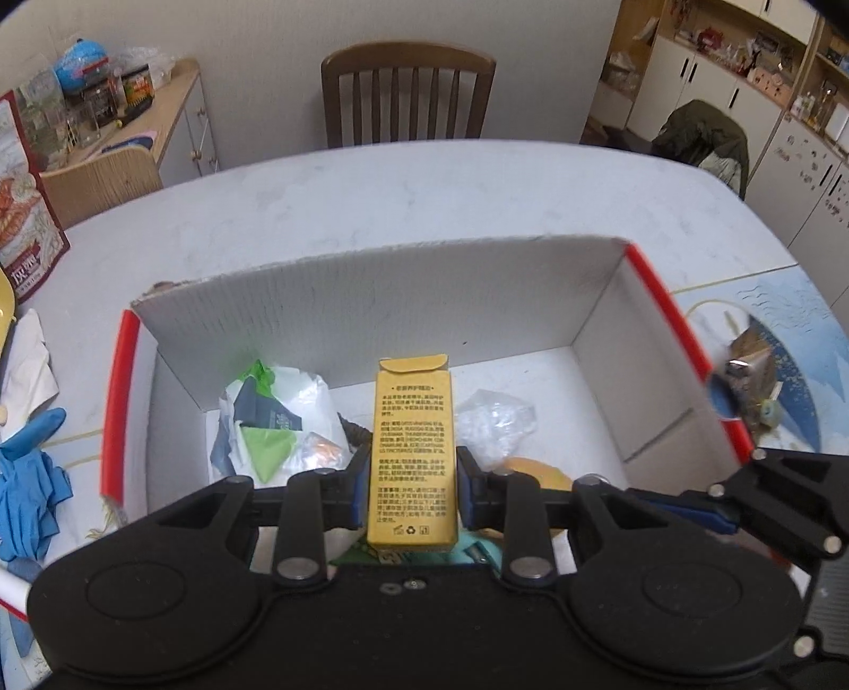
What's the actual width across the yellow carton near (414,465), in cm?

2.9 centimeters

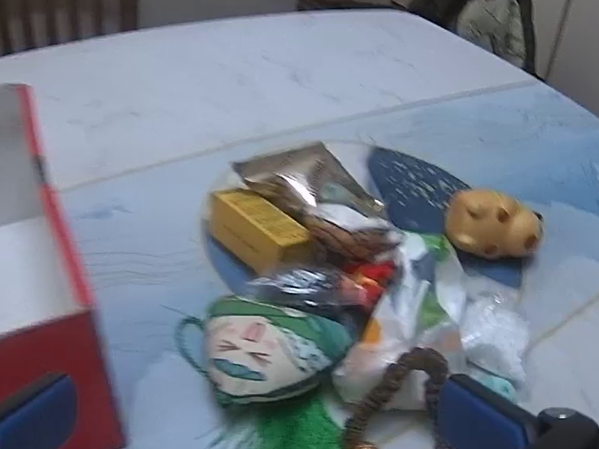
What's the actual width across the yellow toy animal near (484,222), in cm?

4.5 centimeters

